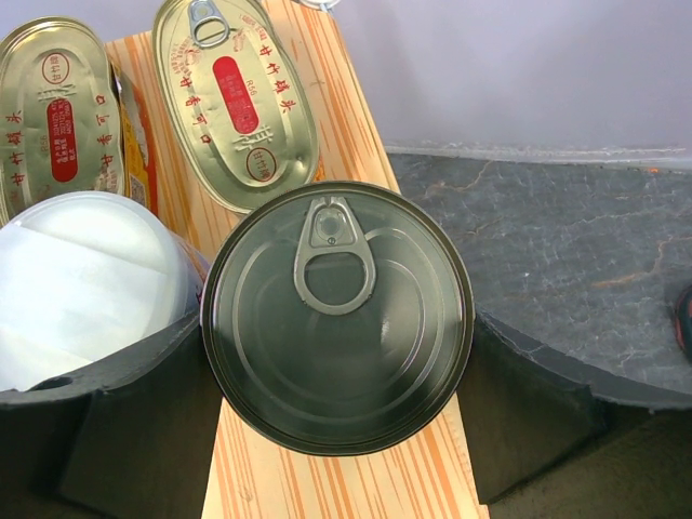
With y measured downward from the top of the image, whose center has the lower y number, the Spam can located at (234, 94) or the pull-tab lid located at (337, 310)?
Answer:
the Spam can
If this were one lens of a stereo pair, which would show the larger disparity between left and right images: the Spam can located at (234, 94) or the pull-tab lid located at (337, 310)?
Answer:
the pull-tab lid
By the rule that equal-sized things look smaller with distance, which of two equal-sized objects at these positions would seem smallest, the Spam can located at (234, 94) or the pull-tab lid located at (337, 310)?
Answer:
the Spam can
